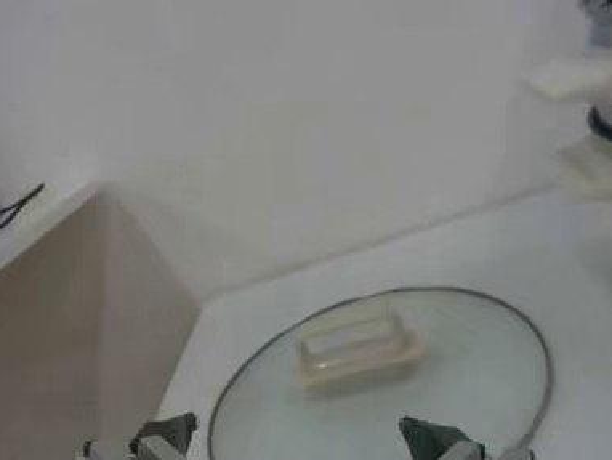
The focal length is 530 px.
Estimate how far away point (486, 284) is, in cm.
49.8
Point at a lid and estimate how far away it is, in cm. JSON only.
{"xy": [431, 353], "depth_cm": 44.2}
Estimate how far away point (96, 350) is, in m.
0.794
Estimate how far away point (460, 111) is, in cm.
58.6
